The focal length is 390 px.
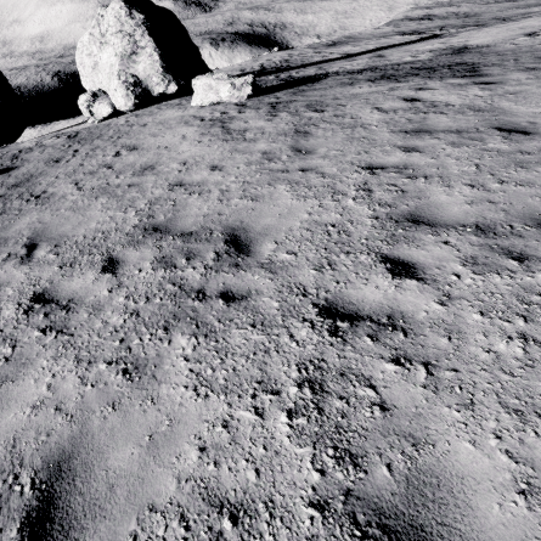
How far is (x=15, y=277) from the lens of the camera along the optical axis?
6152mm

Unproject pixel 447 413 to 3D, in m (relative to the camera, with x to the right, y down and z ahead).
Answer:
(1.36, 1.10, 2.86)

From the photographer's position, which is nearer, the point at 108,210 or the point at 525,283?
the point at 525,283

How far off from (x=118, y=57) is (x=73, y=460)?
25.6 meters

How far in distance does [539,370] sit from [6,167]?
16.1 meters

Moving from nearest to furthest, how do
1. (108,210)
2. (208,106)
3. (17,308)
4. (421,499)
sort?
(421,499), (17,308), (108,210), (208,106)

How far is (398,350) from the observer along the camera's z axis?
348 centimetres

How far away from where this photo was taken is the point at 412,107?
34.1ft

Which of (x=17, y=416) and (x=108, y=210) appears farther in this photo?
(x=108, y=210)

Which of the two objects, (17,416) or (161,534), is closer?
(161,534)

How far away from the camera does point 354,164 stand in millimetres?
7627

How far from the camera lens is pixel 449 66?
47.5 ft

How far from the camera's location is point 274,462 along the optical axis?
2760 millimetres

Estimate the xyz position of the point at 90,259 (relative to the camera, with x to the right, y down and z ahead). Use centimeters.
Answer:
(-285, -14, 622)

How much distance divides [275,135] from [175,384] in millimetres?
8491

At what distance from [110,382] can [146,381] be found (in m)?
0.39

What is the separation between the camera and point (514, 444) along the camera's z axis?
2582 millimetres

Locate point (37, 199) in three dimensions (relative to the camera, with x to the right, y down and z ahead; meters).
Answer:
(-5.68, -1.65, 9.72)

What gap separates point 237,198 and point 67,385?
4470 mm

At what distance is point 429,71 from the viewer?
14418mm

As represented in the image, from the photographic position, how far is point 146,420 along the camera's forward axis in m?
3.29

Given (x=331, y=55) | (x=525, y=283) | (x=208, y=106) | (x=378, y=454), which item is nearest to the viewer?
(x=378, y=454)

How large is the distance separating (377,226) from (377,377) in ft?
8.85
